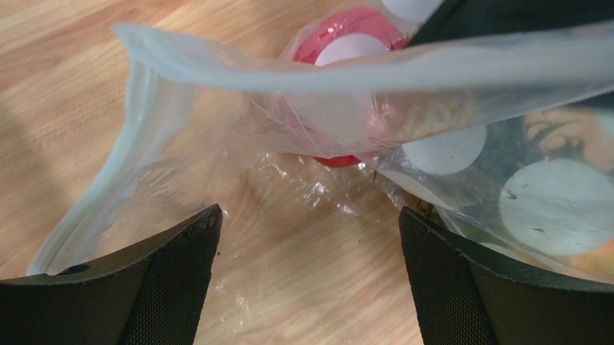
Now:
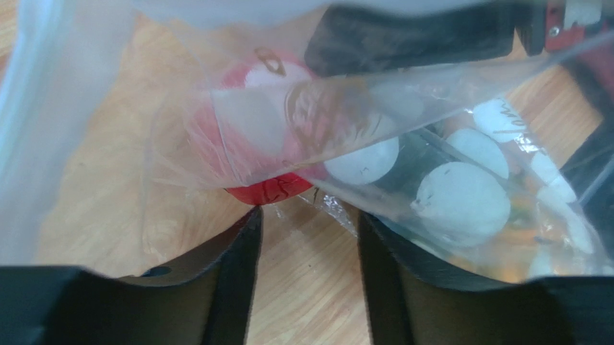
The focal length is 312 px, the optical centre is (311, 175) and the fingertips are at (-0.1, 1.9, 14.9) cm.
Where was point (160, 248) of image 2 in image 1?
[222, 201]
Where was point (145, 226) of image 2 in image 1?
[212, 180]
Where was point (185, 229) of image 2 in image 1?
[246, 188]
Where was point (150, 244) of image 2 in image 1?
[213, 197]
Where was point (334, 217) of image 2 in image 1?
[389, 196]
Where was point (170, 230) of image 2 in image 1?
[232, 186]
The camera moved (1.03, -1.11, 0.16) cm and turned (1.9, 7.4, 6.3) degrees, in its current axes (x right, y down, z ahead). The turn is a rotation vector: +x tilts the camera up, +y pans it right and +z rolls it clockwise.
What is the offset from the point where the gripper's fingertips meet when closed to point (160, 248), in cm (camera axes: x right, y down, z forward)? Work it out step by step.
In image 1: (222, 201)
Lens distortion: small
Without the rotation = (222, 201) rotated by (-1.9, -7.4, -6.3) degrees = (180, 225)
Shift in y = 225 − 248 = -23 px
Pixels from centre = 225 − 175 = 50 px
Depth = (focal length × move down − pixels from centre × move ahead) / shift = (312 × (-1.11) − 50 × 0.16) / (-23) = (-346.32 − 8) / (-23) = -354.32 / (-23) = 15.4 cm
Right of the camera = (x − centre x) × depth / focal length = (160 − 311) × 15.4 / 312 = -7.5 cm
Down from the camera = (y − centre y) × depth / focal length = (248 − 175) × 15.4 / 312 = 3.6 cm
Offset = (right, down, depth) − fingertips = (-7.5, 3.6, 15.4) − (-0.1, 1.9, 14.9) = (-7.4, 1.7, 0.5) cm
Between the fingers? no
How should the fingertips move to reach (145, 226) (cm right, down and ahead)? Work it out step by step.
In image 1: (212, 180)
Lens distortion: small
Without the rotation = (212, 180) rotated by (-1.9, -7.4, -6.3) degrees = (167, 205)
Shift in x = 167 − 145 = 22 px
Pixels from centre = 167 − 311 = -144 px
Depth = (focal length × move right − pixels from centre × move ahead) / shift = (312 × 1.03 − (-144) × 0.16) / 22 = (321.36 − (-23.04)) / 22 = 344.4 / 22 = 15.7 cm
Right of the camera = (x − centre x) × depth / focal length = (145 − 311) × 15.7 / 312 = -8.4 cm
Down from the camera = (y − centre y) × depth / focal length = (226 − 175) × 15.7 / 312 = 2.6 cm
Offset = (right, down, depth) − fingertips = (-8.4, 2.6, 15.7) − (-0.1, 1.9, 14.9) = (-8.3, 0.7, 0.8) cm
Between the fingers? no
